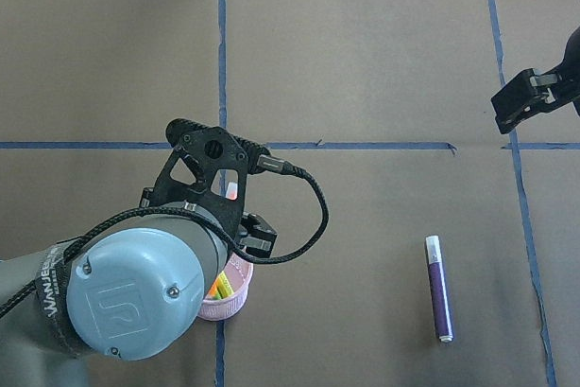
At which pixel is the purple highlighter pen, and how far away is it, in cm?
(435, 253), 83.7 cm
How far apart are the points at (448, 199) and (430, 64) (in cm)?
20.4
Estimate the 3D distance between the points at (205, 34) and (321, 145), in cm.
24.2
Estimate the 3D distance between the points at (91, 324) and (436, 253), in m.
0.56
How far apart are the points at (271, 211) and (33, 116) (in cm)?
35.4
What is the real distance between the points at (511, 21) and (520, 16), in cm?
1.8
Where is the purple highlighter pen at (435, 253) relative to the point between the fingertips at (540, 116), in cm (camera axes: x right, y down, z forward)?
-7.4, 15.1, 13.1
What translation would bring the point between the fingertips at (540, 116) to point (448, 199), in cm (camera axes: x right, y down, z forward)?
-4.5, 8.1, 16.9
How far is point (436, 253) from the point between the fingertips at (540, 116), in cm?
21.2
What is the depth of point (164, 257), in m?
0.39
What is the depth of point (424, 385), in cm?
78.9
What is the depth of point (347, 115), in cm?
91.4
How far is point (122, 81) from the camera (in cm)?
92.9
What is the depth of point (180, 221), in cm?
46.5
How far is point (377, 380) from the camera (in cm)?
78.9
